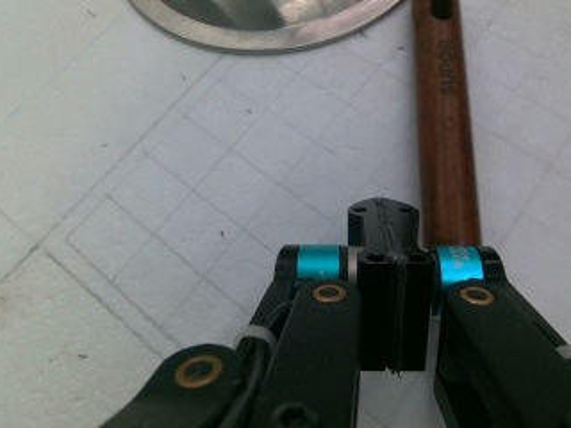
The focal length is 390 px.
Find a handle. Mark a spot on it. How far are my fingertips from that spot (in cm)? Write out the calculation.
Where the fingertips would meet: at (375, 239), depth ≈ 11.4 cm
Handle: at (446, 134), depth ≈ 12.6 cm
Ahead = object depth - fingertip depth = 12.6 - 11.4 = 1.2 cm
Right of the fingertips ≈ 2.4 cm
Down from the fingertips ≈ -3.3 cm
Distance = √(ahead² + right² + down²) = √(1.2² + 2.4² + (-3.3)²) = 4.3 cm
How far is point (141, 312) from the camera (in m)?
0.121
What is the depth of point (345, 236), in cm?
12.6
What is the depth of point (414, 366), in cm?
7.8
